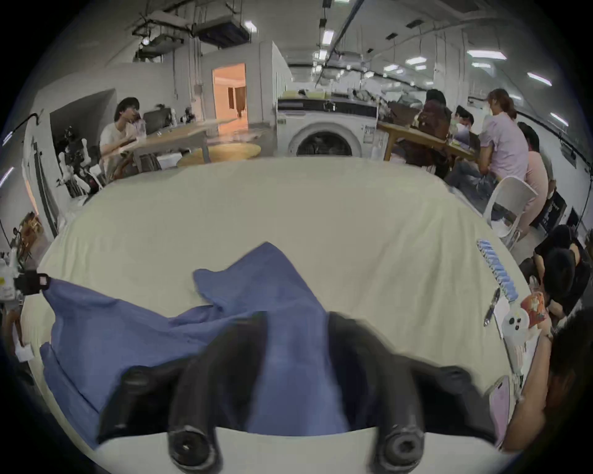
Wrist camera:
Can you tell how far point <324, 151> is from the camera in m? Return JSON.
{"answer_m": 0.997}
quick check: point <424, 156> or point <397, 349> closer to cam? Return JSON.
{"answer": "point <397, 349>"}
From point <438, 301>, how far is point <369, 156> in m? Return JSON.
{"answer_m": 1.002}
